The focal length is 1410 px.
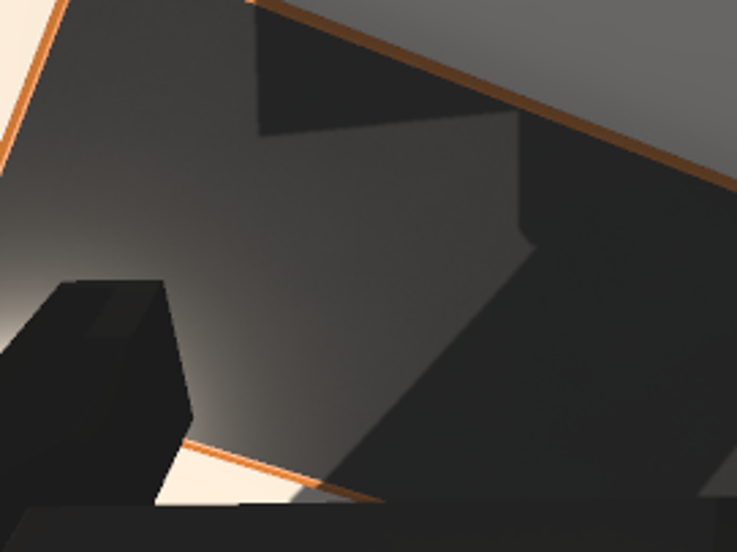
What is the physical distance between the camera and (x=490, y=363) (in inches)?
9.31

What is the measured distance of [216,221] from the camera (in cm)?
23.2

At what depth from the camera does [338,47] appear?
22.7cm

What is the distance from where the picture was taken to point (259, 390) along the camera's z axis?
0.777ft

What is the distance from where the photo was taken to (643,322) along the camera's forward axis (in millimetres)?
235

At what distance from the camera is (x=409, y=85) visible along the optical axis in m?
0.23

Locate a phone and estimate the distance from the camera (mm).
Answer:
(417, 262), 233 mm
